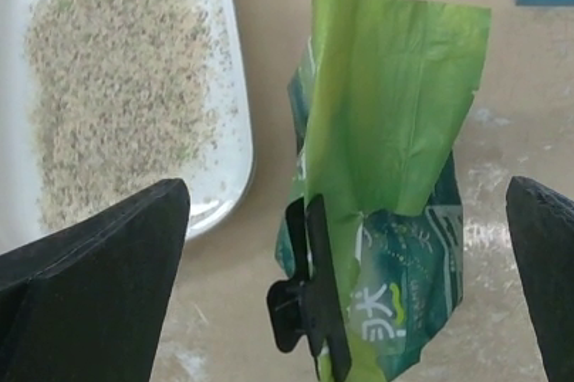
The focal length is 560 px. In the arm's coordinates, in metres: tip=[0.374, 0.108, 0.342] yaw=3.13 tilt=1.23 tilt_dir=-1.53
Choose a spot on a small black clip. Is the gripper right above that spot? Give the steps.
Small black clip: at (304, 306)
Spot straight below the gripper: (400, 265)
Offset right in the picture ≈ -0.042 m
Offset up in the picture ≈ -0.025 m
Picture right, in the arm's axes = (cos(yaw), sin(yaw)) = (cos(3.13), sin(3.13)) = (-1.000, 0.012)
Picture up, in the arm's axes = (-sin(yaw), cos(yaw)) = (-0.012, -1.000)
Move = offset right * picture right + offset up * picture up = -0.042 * (-1.000, 0.012) + (-0.025) * (-0.012, -1.000) = (0.042, 0.024) m
Goal = tip + move = (0.374, 0.108) + (0.042, 0.024) = (0.416, 0.132) m
Distance to move = sqrt(0.042^2 + 0.024^2) = 0.048 m
Lined up (within 0.02 m)? 0.048 >= 0.02, so no
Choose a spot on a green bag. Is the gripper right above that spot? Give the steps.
Green bag: at (387, 78)
Spot straight below the gripper: (400, 265)
Offset right in the picture ≈ 0.000 m
Offset up in the picture ≈ 0.095 m
Picture right, in the arm's axes = (cos(yaw), sin(yaw)) = (cos(3.13), sin(3.13)) = (-1.000, 0.012)
Picture up, in the arm's axes = (-sin(yaw), cos(yaw)) = (-0.012, -1.000)
Move = offset right * picture right + offset up * picture up = 0.000 * (-1.000, 0.012) + 0.095 * (-0.012, -1.000) = (-0.001, -0.095) m
Goal = tip + move = (0.374, 0.108) + (-0.001, -0.095) = (0.373, 0.013) m
Distance to move = sqrt((-0.001)^2 + (-0.095)^2) = 0.095 m
Lined up (within 0.02 m)? 0.095 >= 0.02, so no
